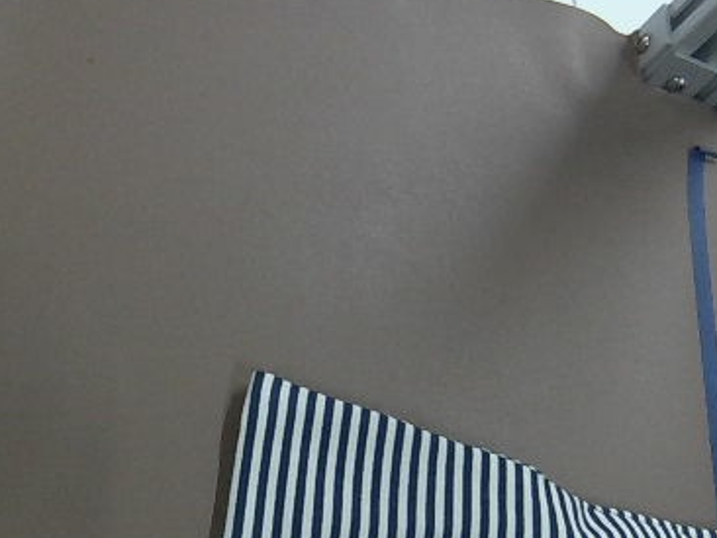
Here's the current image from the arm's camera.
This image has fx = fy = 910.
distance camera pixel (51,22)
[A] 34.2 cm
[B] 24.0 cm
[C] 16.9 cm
[A]
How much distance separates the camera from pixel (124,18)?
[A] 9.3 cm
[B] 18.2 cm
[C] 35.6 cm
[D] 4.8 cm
[C]
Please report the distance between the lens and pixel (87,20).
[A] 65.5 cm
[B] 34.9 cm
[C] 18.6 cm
[B]
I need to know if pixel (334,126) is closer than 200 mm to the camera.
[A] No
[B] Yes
[A]
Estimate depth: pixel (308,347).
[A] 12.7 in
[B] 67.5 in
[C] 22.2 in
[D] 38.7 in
[A]
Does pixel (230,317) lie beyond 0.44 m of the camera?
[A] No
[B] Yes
[A]
